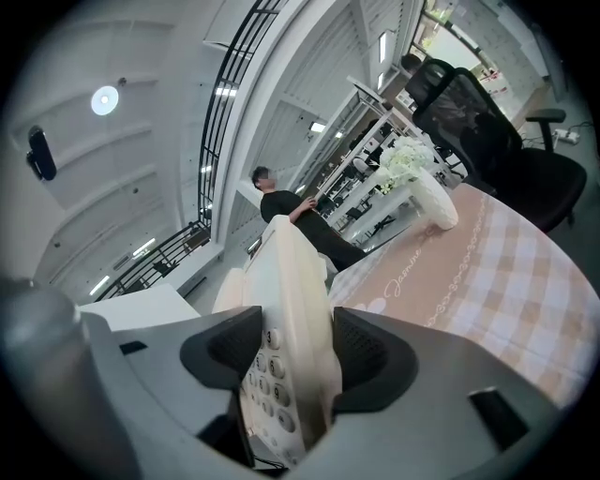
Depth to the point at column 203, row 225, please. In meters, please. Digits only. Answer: 3.96
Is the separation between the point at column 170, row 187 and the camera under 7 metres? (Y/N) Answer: Y
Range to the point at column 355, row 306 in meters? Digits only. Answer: 0.42
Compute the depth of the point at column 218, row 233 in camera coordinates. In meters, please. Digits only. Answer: 3.49
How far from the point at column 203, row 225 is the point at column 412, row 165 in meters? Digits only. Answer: 4.93
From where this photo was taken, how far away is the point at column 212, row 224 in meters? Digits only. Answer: 3.23
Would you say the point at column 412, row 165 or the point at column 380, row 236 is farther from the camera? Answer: point at column 380, row 236
